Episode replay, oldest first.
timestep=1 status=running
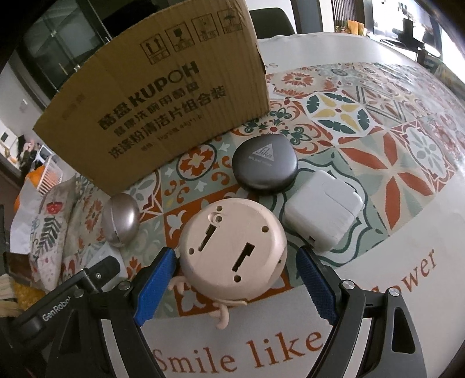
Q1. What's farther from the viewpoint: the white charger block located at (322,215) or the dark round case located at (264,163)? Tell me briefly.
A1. The dark round case, I'd say.

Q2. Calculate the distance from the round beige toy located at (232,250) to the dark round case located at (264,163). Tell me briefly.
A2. I'd say 7.0 cm.

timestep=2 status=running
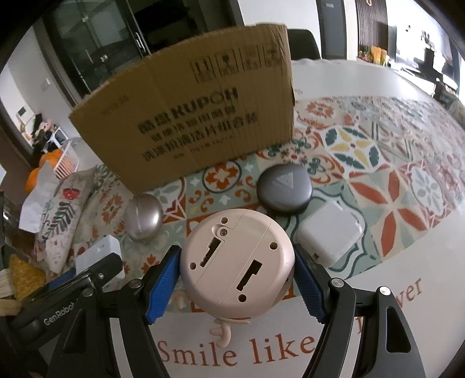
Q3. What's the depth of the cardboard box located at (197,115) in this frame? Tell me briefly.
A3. 15.9 cm, roughly.

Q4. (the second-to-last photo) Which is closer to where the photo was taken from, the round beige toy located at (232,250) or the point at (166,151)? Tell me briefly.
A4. The round beige toy located at (232,250) is nearer.

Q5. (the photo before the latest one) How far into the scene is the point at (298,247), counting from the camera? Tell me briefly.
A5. Depth: 12.4 cm.

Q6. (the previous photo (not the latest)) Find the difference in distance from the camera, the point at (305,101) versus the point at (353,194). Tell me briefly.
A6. Estimated 9.2 cm.

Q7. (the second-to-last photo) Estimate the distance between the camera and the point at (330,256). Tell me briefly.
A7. It's about 11.4 cm away.

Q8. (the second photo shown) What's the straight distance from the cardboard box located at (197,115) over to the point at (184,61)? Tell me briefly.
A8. approx 5.9 cm

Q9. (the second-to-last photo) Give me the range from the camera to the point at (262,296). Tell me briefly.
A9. The camera is 11.5 cm from the point at (262,296).

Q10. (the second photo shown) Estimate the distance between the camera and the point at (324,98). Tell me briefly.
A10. It's 27.0 cm away.

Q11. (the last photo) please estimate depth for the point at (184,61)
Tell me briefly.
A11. I'd estimate 11.0 cm.

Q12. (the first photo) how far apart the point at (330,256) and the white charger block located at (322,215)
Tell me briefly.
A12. Close to 3.7 cm.

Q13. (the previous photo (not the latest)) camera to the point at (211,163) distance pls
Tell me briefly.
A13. Close to 18.1 cm.

